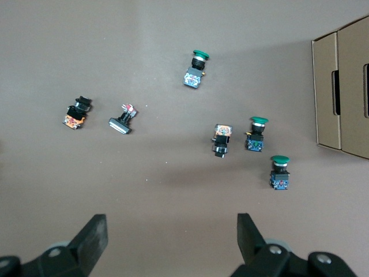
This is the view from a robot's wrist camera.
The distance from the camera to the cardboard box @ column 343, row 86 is 16.6 inches.
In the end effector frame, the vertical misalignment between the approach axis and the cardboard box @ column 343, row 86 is 5.1 inches up.
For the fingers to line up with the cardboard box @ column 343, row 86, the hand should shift 12.3 inches right.
